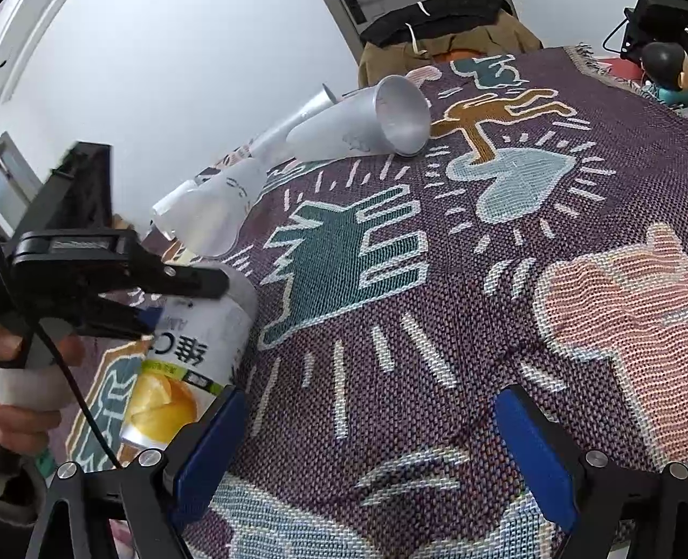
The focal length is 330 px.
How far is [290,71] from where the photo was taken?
151.1cm

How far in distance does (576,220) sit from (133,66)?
2.296 metres

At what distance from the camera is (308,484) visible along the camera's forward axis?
14.1cm

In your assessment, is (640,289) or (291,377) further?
(291,377)

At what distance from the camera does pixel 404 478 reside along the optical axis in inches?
4.88

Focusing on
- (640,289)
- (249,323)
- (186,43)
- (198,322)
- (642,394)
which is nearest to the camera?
(642,394)

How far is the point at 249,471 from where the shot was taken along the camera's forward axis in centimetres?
16.1

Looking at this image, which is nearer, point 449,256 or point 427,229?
point 449,256

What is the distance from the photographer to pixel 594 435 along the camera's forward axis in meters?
0.095

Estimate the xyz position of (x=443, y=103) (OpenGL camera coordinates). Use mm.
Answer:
(132, 246, -400)

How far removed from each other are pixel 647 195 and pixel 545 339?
136mm

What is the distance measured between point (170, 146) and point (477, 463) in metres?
2.288

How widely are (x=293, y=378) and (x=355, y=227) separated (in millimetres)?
137

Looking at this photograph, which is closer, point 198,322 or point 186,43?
point 198,322

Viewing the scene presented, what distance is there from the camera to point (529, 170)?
0.736 feet

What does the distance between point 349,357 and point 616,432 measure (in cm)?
14.5

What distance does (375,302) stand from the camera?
0.666ft

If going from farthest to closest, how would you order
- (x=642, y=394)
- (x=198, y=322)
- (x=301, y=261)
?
1. (x=301, y=261)
2. (x=198, y=322)
3. (x=642, y=394)

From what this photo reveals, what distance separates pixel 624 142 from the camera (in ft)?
0.629

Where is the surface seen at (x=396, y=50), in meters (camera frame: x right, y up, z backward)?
(0.147, 0.726, -0.861)

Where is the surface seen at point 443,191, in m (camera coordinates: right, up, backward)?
(0.080, 0.073, -0.255)

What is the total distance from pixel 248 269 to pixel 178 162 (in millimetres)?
2036

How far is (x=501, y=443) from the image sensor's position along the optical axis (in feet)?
0.377
